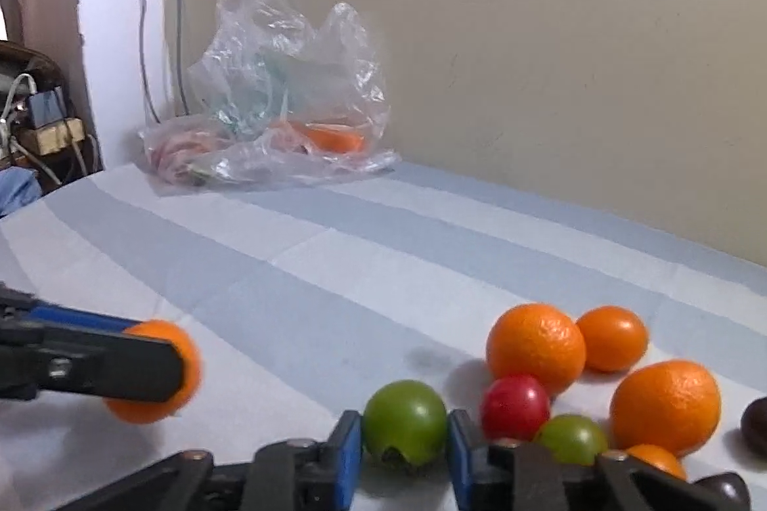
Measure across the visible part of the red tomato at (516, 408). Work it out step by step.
Real span ≈ 2.4 cm
Edge pixels: (480, 408), (550, 408)
Apparent span = 550 - 480 = 70 px
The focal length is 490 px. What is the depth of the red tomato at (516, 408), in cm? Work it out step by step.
Depth = focal length * real span / apparent span = 490 * 2.4 / 70 = 16.8 cm
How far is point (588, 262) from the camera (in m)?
0.29
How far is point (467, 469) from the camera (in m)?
0.10
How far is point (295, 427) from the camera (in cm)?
18.0
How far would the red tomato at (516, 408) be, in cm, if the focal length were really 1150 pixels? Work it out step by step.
Depth = focal length * real span / apparent span = 1150 * 2.4 / 70 = 39.4 cm
